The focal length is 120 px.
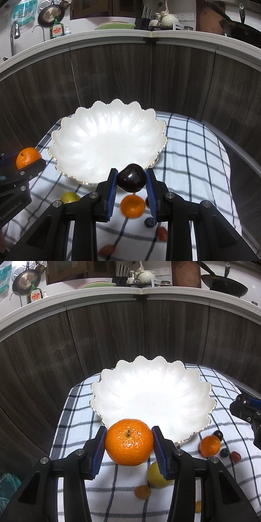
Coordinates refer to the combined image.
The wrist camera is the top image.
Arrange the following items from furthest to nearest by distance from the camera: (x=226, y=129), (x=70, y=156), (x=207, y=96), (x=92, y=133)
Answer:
(x=207, y=96)
(x=226, y=129)
(x=92, y=133)
(x=70, y=156)

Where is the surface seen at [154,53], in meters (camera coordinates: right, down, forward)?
(0.135, -0.441, 0.595)

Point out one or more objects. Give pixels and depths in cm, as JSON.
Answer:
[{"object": "dark plum", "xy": [131, 177], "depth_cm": 10.3}]

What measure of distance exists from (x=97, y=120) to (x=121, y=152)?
14.0 centimetres

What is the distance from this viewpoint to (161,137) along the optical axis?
0.275 m

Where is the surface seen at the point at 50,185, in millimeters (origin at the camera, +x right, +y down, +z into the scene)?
(-190, 127, 226)

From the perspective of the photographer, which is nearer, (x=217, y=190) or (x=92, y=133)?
(x=217, y=190)

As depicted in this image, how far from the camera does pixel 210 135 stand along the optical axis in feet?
1.111

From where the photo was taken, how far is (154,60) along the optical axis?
621 mm

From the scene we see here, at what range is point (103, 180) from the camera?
236 millimetres

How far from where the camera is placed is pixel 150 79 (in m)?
0.720

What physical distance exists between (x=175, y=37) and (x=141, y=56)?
0.771ft

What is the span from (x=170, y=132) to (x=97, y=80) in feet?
1.395

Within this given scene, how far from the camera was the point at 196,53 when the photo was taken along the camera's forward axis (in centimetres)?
38.7

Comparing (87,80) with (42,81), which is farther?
(87,80)

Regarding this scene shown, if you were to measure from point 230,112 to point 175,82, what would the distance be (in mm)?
310

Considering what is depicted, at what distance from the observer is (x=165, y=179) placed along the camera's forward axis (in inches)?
9.55

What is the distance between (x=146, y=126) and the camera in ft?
1.117
